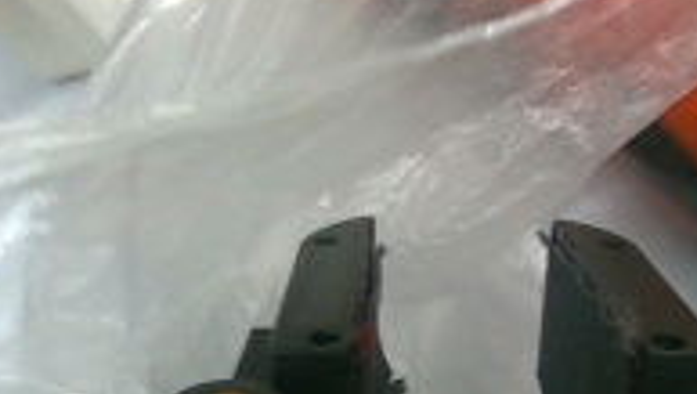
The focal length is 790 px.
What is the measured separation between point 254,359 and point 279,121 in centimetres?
9.3

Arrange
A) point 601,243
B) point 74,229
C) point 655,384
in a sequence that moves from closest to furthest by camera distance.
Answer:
point 655,384, point 601,243, point 74,229

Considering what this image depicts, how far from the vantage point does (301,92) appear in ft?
0.570

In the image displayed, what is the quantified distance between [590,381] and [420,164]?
77 mm

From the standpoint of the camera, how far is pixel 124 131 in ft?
0.605

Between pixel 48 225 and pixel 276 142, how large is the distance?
5.5 centimetres

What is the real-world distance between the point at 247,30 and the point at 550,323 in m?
0.115

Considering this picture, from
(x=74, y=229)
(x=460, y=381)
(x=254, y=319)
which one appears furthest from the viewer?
(x=74, y=229)

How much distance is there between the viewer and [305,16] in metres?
0.183

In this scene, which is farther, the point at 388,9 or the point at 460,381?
the point at 388,9

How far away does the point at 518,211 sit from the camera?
0.142m

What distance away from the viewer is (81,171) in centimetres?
18.3

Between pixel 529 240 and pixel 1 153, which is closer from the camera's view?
pixel 529 240

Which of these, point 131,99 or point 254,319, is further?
point 131,99

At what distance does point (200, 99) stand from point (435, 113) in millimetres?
57

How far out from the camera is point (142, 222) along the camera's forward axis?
171mm

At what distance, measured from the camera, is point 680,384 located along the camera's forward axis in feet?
0.236

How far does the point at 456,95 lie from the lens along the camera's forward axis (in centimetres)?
15.4

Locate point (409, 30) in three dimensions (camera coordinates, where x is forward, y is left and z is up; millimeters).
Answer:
(165, -13, 34)

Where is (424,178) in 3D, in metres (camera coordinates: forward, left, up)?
(0.152, -0.015, 0.003)

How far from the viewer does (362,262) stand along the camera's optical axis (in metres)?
0.093

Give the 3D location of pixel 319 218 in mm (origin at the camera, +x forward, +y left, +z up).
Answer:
(160, 6, -5)

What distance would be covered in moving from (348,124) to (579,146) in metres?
0.051
